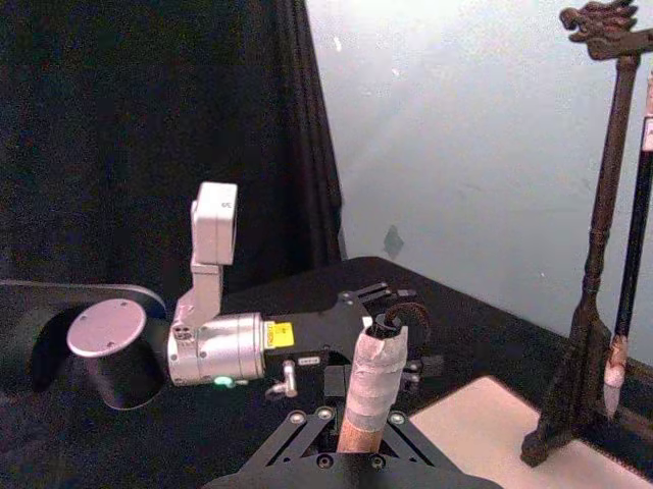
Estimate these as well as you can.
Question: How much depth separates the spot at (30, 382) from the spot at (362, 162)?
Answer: 0.542 m

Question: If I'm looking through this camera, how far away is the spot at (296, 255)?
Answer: 1.005 m

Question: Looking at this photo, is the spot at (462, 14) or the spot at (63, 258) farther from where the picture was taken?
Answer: the spot at (63, 258)

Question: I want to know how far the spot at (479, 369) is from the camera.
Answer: 0.488 m

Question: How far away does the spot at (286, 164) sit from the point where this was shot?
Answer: 0.946 m

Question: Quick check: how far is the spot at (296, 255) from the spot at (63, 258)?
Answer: 0.492 m

